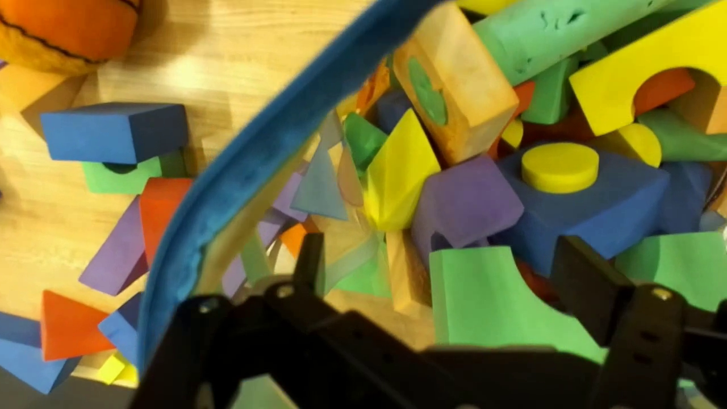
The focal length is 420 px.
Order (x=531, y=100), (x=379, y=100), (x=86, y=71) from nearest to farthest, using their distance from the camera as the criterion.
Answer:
(x=531, y=100) → (x=379, y=100) → (x=86, y=71)

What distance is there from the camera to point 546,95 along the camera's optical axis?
242 mm

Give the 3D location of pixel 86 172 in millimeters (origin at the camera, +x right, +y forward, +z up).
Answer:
(-241, 362, 28)

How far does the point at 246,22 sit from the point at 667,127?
1.000ft

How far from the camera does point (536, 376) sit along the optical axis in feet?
0.28

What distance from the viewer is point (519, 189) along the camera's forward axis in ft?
0.74

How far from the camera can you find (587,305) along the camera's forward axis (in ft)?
0.45

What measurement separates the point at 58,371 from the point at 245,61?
0.39 meters

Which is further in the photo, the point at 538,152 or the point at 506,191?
the point at 538,152

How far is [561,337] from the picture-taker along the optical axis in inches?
7.31

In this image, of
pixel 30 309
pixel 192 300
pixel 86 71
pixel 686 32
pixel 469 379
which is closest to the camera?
pixel 469 379

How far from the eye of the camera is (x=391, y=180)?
245mm

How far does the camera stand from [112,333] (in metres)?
0.42

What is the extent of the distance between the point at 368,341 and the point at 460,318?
0.352 feet

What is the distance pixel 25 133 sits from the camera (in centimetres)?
40.3

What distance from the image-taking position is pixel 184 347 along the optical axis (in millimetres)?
91

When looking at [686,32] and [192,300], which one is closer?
[192,300]

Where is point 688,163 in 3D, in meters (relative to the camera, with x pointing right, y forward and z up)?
(0.192, 0.247, 0.024)

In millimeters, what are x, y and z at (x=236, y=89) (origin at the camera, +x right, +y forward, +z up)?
(-109, 356, 99)

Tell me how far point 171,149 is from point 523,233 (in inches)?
11.40

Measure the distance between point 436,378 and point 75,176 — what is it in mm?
451

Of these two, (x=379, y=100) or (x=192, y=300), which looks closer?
(x=192, y=300)

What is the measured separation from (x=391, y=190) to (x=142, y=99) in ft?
0.86
